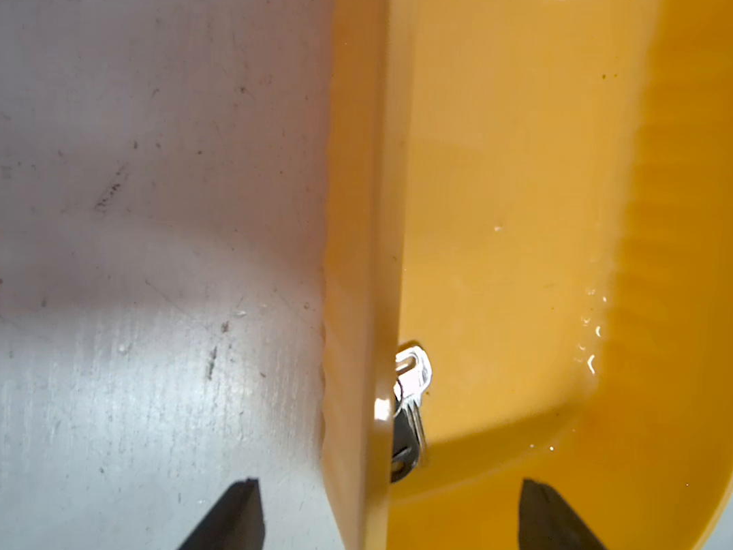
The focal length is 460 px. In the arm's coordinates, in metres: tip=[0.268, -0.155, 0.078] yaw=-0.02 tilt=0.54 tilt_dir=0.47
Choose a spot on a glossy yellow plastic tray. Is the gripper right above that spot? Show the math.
Glossy yellow plastic tray: pixel (596, 12)
Spot straight below the gripper: (371, 487)
Error right in the picture ≈ 0.121 m
Error up in the picture ≈ 0.114 m
Picture right, in the arm's axes = (cos(yaw), sin(yaw)) = (cos(-0.02), sin(-0.02)) = (1.000, -0.020)
Picture up, in the arm's axes = (-sin(yaw), cos(yaw)) = (0.020, 1.000)
Move = error right × picture right + error up × picture up = 0.121 × (1.000, -0.020) + 0.114 × (0.020, 1.000) = (0.123, 0.112) m
Target = tip + move = (0.268, -0.155) + (0.123, 0.112) = (0.391, -0.043) m
Length of the move = √(0.123² + 0.112²) = 0.166 m
Lined up (within 0.02 m)? 0.166 ≥ 0.02, so no
